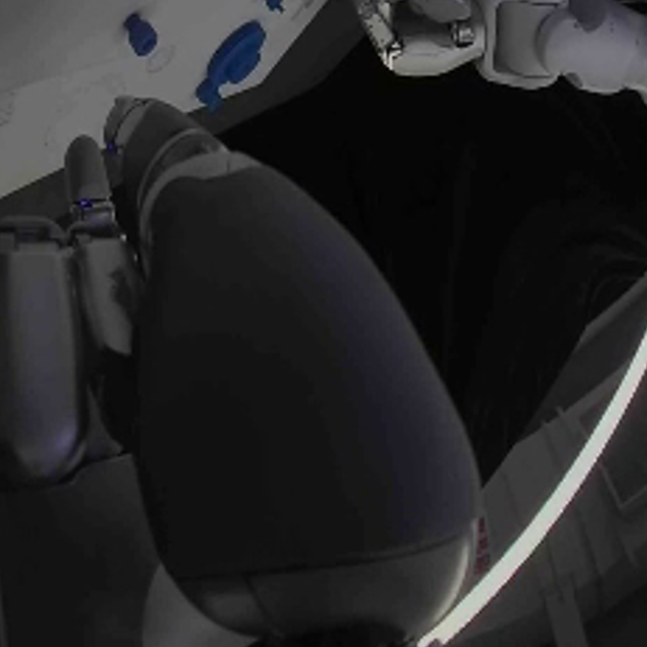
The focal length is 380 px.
[INFO] range to point x=180, y=29: 0.172 m
[INFO] nearer the camera, point x=21, y=82 or point x=37, y=107: point x=21, y=82
[INFO] point x=71, y=15 vs point x=1, y=37 nearer camera: point x=1, y=37
[INFO] depth difference (point x=219, y=63 farther than point x=141, y=88): 0.054 m
[INFO] range point x=141, y=88 to point x=219, y=63: 0.078 m
